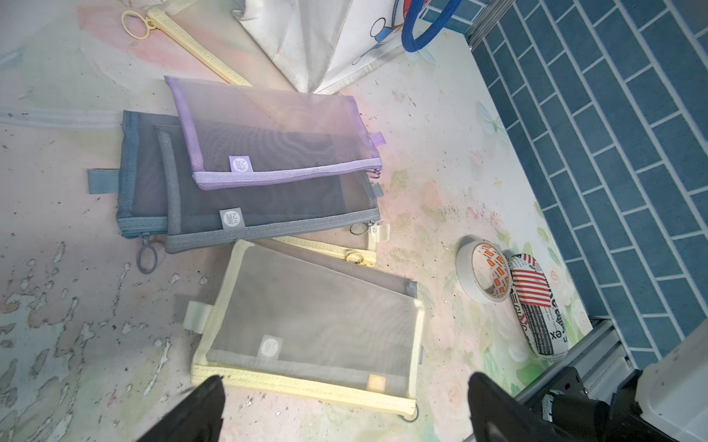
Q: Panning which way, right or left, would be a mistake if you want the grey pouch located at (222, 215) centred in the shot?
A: right
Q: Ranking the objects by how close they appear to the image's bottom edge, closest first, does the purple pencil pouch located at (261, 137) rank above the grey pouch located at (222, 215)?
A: no
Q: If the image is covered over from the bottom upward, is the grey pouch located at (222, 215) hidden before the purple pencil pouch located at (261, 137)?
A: yes
